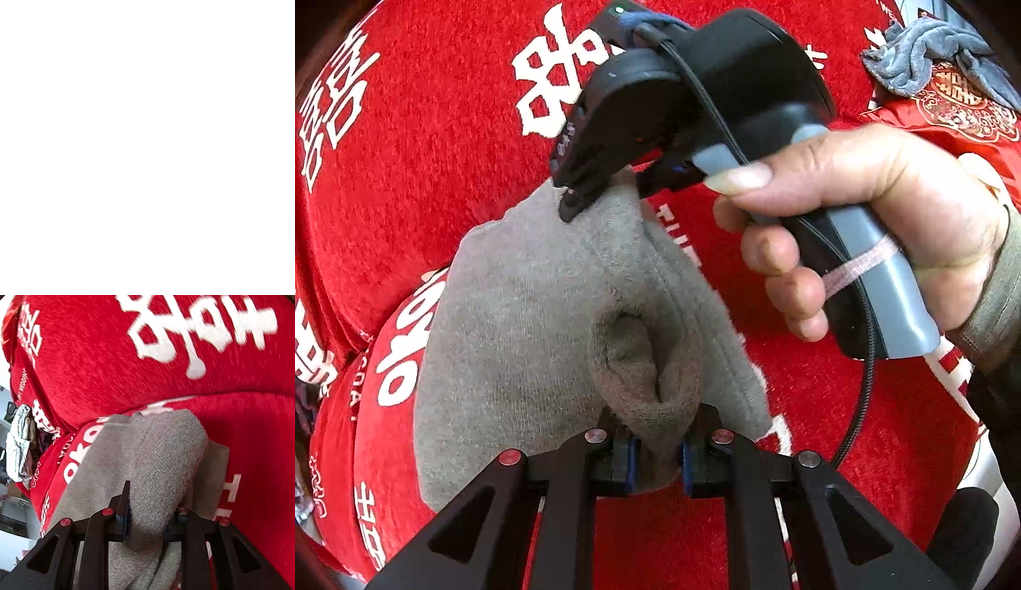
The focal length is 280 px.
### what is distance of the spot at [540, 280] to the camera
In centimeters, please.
~16.8 cm

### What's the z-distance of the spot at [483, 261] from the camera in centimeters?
~20.4 cm

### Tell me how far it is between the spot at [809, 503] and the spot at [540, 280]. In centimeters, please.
~17.8 cm

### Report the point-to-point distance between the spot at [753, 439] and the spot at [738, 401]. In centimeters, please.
~2.1 cm

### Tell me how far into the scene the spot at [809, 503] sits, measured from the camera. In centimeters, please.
~5.1 cm

